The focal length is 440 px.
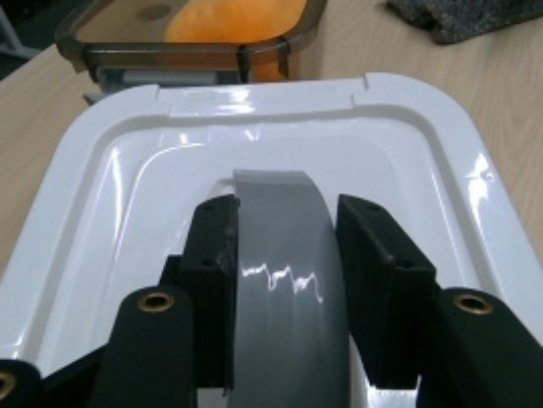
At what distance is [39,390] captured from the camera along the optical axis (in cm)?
5.6

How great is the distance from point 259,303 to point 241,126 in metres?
0.11

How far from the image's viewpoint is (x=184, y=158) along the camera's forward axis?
0.17 m

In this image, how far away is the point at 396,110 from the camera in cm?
17.8

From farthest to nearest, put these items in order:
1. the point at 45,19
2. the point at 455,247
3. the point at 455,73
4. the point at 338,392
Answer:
the point at 45,19 → the point at 455,73 → the point at 455,247 → the point at 338,392

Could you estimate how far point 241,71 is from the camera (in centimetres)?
23.5

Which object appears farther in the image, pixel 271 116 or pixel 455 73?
pixel 455 73

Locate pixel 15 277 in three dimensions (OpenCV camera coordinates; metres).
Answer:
(-0.076, 0.022, 0.126)

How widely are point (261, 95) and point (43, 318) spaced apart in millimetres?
119

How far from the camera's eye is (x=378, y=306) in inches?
3.04

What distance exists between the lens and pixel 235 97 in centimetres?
18.6

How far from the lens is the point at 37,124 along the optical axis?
16.76 inches

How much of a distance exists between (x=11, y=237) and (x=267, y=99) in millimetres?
255

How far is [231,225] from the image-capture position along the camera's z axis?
0.285ft

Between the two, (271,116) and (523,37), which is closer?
(271,116)

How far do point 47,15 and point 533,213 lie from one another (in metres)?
2.66

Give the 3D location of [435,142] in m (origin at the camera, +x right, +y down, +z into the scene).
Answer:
(0.061, -0.023, 0.166)

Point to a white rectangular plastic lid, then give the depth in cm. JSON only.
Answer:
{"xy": [154, 202], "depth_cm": 15.9}
